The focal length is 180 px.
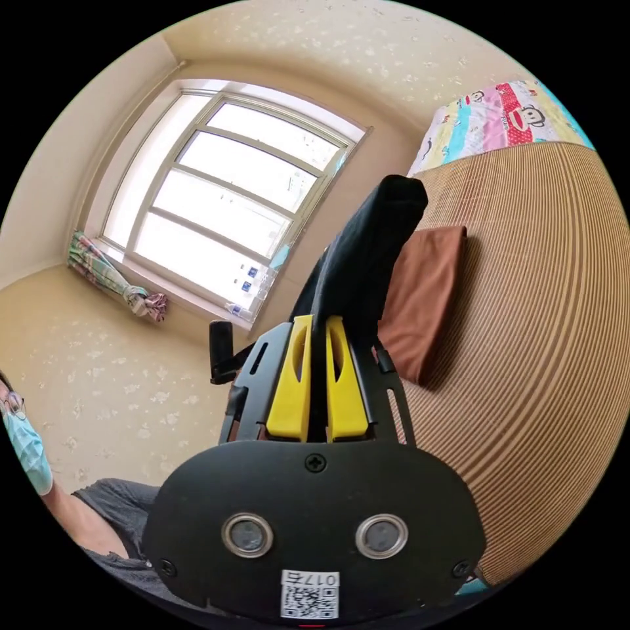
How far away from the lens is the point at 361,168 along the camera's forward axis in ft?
4.16

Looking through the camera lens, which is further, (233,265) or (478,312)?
(233,265)

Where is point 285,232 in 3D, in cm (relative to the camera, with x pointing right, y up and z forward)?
(-28.3, 83.4, 157.7)

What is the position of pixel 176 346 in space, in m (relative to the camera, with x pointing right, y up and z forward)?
(-1.308, -0.224, 1.420)

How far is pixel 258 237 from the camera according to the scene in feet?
5.18

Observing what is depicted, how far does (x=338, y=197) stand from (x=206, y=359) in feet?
6.13

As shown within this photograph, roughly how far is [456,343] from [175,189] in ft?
8.08

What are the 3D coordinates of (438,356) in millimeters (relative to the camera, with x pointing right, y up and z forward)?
(310, -85, 405)

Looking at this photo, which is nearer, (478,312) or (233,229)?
(478,312)

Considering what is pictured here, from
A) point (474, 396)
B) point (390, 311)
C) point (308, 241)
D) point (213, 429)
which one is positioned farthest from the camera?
point (308, 241)

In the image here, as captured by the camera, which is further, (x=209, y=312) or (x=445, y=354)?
(x=209, y=312)

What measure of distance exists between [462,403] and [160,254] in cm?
241.5

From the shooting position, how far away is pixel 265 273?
1653 mm

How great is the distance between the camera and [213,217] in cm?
144.8

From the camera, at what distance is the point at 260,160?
1.34 metres

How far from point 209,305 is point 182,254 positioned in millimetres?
612

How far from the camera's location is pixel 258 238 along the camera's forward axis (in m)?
1.58

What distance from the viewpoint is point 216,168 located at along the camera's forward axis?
1283 mm

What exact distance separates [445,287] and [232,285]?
1708mm

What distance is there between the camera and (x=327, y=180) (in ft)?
4.61

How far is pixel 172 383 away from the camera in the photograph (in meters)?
1.12

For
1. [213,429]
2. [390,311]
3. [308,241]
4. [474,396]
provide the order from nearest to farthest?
[474,396], [390,311], [213,429], [308,241]

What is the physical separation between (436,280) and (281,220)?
1553 mm
